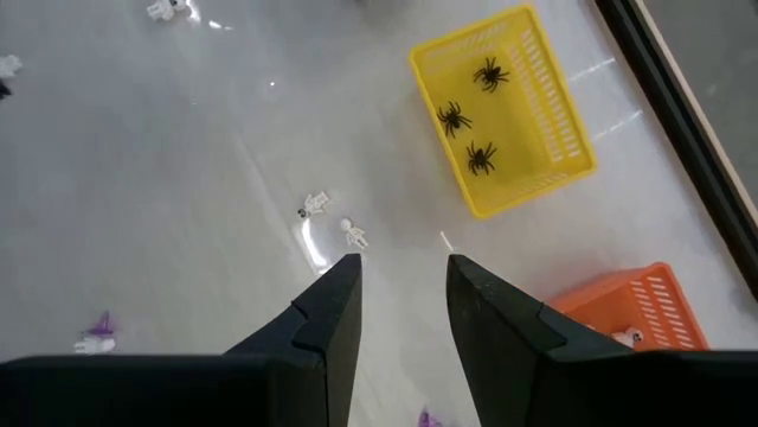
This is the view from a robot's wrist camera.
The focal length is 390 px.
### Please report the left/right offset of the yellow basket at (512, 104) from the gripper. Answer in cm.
right: 11.9 cm

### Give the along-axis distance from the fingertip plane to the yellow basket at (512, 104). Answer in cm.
28.6 cm

